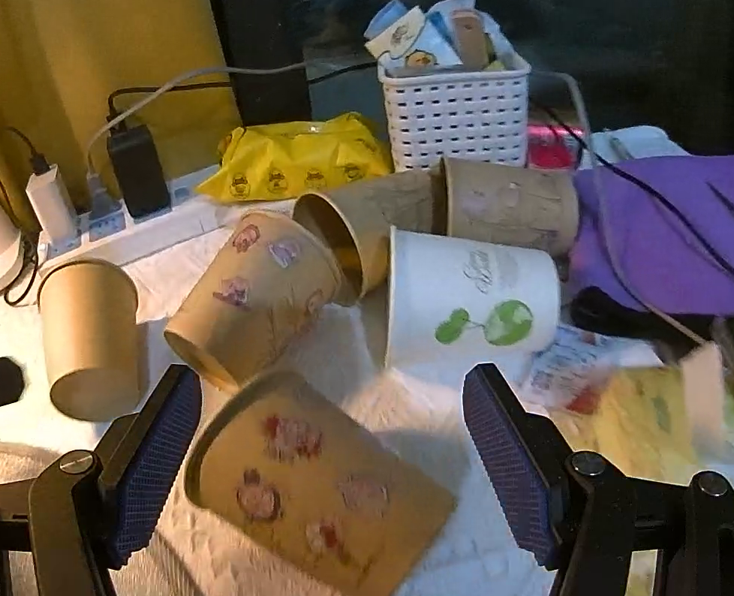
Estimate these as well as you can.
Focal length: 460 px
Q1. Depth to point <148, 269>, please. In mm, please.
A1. about 336 mm

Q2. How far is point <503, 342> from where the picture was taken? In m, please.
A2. about 0.212 m

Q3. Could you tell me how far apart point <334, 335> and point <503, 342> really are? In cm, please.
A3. about 10.1 cm

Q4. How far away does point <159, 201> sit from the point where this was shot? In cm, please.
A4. about 34.3 cm

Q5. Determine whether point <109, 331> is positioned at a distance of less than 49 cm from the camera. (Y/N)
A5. Y

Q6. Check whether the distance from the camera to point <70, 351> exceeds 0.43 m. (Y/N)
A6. N

